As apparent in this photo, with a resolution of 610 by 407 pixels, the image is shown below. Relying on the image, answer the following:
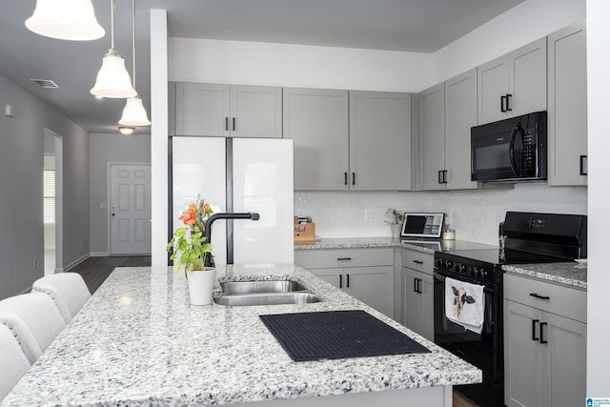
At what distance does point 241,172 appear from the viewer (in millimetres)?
3672

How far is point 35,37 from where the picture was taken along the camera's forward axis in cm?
425

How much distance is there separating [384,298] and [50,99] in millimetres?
5403

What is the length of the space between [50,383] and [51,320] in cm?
81

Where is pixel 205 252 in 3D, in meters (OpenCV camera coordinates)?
(-0.35, 0.17, 1.77)

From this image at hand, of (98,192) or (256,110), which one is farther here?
(98,192)

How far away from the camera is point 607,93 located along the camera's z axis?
6.26 ft

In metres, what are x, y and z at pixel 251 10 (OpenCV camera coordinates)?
(-0.39, -1.41, 3.71)

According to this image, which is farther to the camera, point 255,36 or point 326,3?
point 255,36

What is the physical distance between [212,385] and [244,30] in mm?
3594

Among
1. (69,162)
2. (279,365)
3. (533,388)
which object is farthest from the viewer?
(69,162)

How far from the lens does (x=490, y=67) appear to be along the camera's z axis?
3.50 meters

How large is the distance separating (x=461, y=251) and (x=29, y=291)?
222 inches

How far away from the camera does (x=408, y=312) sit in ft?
13.4

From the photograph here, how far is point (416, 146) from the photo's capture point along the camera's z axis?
14.9 feet

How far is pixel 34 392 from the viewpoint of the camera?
1006 millimetres

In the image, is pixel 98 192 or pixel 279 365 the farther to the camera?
pixel 98 192

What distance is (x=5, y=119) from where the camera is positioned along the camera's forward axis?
5688 mm

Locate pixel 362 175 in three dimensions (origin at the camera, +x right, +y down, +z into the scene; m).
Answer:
(0.50, -0.24, 4.43)

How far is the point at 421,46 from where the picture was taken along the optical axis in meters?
4.62

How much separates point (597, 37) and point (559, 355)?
1.42m

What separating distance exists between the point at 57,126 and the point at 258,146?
5.42m

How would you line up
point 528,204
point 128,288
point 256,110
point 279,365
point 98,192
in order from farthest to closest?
point 98,192, point 256,110, point 528,204, point 128,288, point 279,365
